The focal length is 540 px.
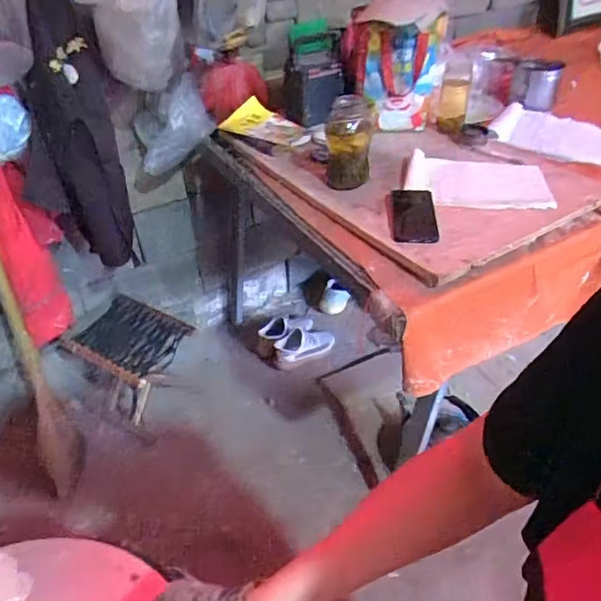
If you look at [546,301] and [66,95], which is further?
[66,95]

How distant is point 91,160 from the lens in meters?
1.364

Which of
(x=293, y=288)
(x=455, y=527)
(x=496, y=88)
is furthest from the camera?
(x=293, y=288)

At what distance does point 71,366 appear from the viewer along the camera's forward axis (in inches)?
73.72

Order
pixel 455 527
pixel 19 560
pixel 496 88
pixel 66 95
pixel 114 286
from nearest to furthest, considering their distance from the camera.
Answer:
pixel 455 527
pixel 19 560
pixel 66 95
pixel 496 88
pixel 114 286

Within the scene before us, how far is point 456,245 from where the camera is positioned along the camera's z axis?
0.958m

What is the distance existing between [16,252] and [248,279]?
0.821 m

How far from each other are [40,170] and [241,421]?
0.848 m

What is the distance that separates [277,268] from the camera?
201.3cm

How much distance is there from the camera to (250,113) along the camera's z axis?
1333 mm

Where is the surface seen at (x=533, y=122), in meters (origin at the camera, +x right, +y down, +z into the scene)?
(0.575, -0.440, 1.335)

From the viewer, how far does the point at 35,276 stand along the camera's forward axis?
144.9 cm

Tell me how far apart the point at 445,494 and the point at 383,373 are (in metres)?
1.372

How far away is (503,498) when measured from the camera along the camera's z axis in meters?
0.445

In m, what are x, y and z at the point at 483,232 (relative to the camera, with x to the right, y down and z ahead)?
(0.334, -0.124, 0.989)

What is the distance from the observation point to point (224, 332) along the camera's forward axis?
1.884 meters

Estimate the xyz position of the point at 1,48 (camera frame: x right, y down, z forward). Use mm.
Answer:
(-592, -499, 1072)

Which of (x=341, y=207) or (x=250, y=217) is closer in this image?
(x=341, y=207)

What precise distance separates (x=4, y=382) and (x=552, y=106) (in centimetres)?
173.9

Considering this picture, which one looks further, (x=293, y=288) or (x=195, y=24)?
(x=293, y=288)

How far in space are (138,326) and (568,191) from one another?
1.181 m

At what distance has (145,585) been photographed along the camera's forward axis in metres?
0.535

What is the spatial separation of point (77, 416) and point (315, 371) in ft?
2.465
